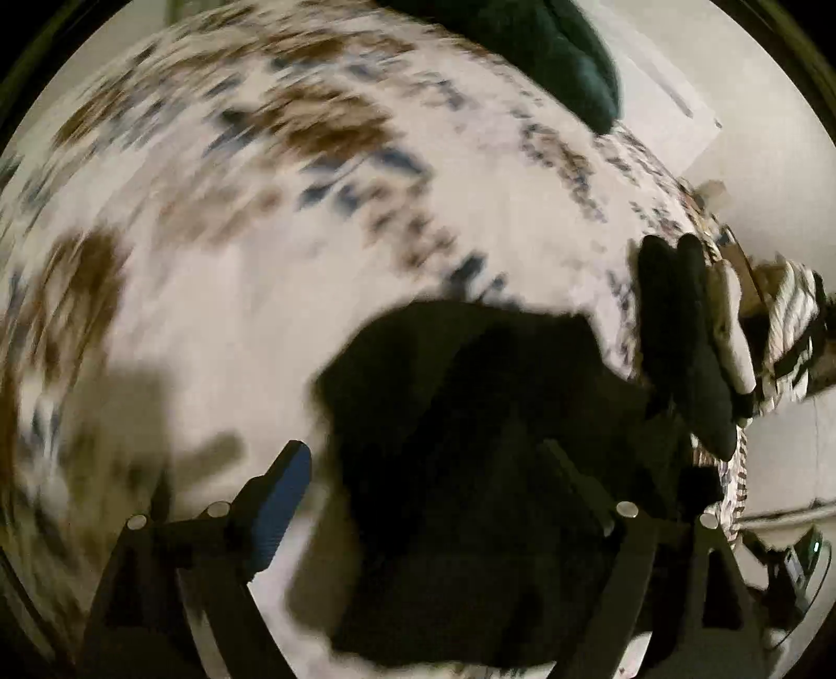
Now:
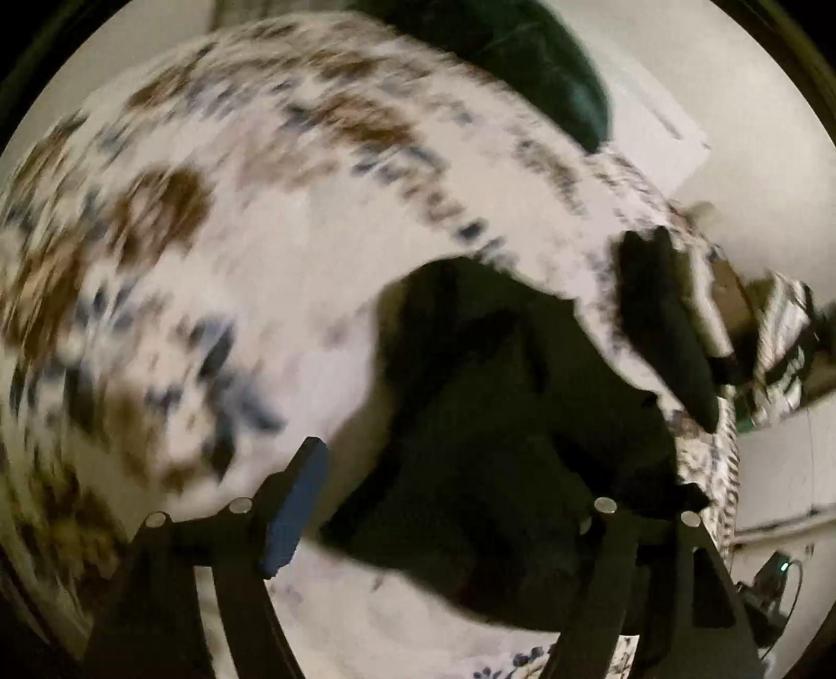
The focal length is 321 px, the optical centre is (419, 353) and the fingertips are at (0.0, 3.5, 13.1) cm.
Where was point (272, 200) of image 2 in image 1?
[194, 267]
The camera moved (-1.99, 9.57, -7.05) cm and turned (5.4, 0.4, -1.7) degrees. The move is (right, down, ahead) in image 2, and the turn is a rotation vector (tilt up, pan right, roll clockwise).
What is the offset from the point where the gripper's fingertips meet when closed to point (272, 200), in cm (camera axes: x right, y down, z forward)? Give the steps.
In image 1: (194, 267)
Lens distortion: too large to triangulate
Depth by eye ≈ 25.2 cm
Right of the camera ≈ -13.7 cm
Down from the camera ≈ -14.3 cm
From the fingertips = (right, down, depth) - fingertips = (-13.7, -14.3, 25.2) - (0.0, 3.5, 13.1) = (-13.7, -17.8, 12.1) cm
Between the fingers? no
